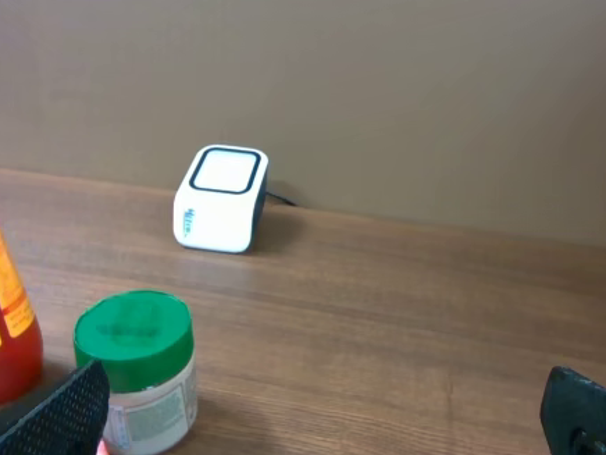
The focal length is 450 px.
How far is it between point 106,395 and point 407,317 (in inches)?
14.16

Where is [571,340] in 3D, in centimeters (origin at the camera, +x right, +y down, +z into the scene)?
(25.3, 10.6, 41.0)

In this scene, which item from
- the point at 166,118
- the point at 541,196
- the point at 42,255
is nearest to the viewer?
the point at 42,255

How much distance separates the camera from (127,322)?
0.267 m

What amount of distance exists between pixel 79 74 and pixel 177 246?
294 mm

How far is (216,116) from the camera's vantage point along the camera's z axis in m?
0.610

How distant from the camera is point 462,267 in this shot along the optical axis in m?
0.519

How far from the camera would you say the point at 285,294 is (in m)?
0.450

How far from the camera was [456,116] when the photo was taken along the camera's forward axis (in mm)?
556

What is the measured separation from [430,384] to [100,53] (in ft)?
1.853

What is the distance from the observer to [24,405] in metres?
0.075

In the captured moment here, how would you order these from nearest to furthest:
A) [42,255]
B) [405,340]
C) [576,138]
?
[405,340] < [42,255] < [576,138]

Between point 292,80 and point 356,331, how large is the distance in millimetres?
333

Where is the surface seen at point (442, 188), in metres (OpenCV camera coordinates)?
(0.189, -0.053, 0.600)

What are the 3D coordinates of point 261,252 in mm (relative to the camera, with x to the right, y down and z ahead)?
(-46, 29, 522)

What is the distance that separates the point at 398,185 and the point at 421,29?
0.197m

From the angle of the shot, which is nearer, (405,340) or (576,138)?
(405,340)

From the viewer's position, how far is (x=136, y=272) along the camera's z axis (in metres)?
0.469

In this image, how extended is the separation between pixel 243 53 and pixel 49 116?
30.3cm

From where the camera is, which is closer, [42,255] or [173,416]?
[173,416]

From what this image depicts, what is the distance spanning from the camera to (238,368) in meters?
0.355

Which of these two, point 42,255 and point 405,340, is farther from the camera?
point 42,255

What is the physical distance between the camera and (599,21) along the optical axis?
0.486 m
